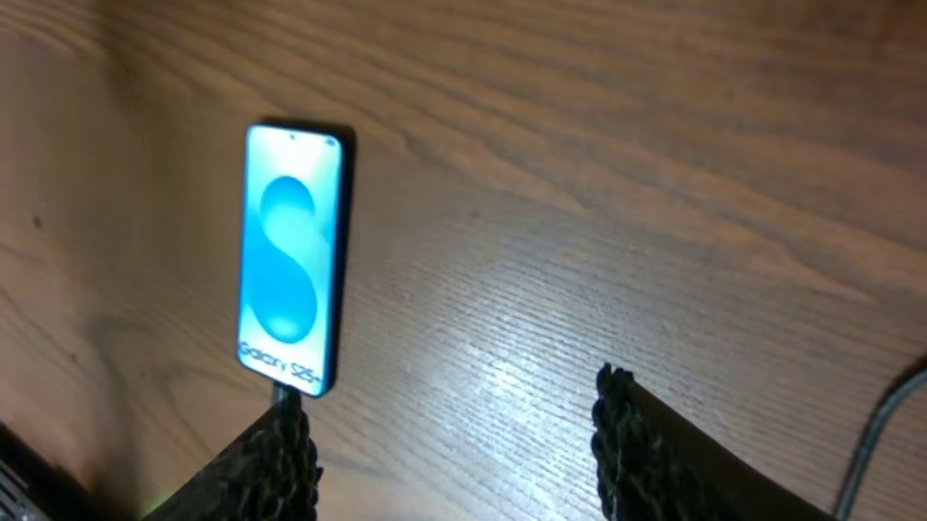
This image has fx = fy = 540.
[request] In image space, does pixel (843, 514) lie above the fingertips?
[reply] No.
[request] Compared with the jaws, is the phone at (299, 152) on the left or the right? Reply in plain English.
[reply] The side of the gripper that the phone is on is the left.
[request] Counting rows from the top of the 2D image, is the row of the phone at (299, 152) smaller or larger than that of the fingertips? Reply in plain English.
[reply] The row number is smaller for the phone at (299, 152).
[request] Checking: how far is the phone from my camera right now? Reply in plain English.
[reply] Relative to the camera, the phone sits at a depth of 30.1 cm.
